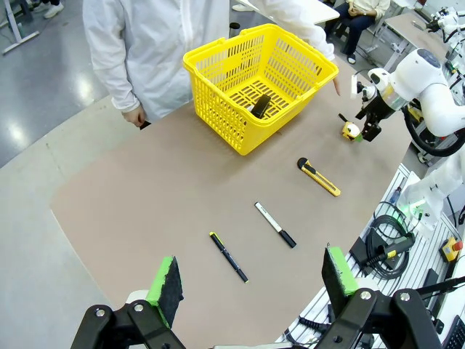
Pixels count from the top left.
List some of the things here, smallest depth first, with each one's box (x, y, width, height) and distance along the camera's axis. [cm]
white marker pen: [254, 201, 42, 47]; 58.9 cm
black plastic object: [299, 316, 31, 18]; 62.8 cm
black plastic object: [327, 303, 9, 20]; 64.7 cm
yellow utility knife: [297, 158, 44, 38]; 68.7 cm
black plastic object: [251, 95, 20, 24]; 70.8 cm
yellow plastic basket: [184, 24, 154, 131]; 71.1 cm
black plastic object: [422, 268, 17, 40]; 74.1 cm
yellow tape measure: [341, 121, 20, 20]; 76.5 cm

